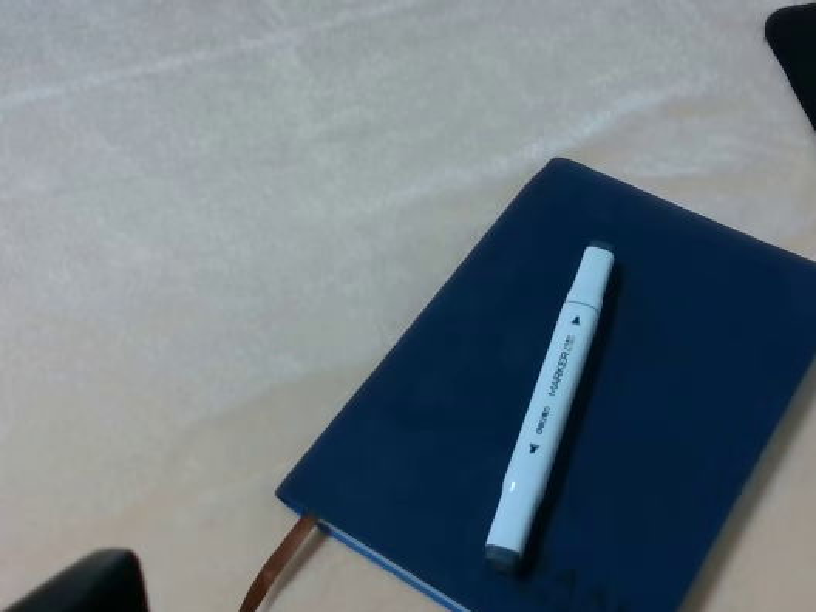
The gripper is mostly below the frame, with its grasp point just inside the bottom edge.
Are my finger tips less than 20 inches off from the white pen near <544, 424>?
Yes

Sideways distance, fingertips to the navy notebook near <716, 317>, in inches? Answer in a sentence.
To be in line with the navy notebook near <716, 317>, the fingertips should slide 3.5 inches right.

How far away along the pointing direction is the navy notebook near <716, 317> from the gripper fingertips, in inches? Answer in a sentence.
The axial distance from the jaws to the navy notebook near <716, 317> is 10.7 inches.

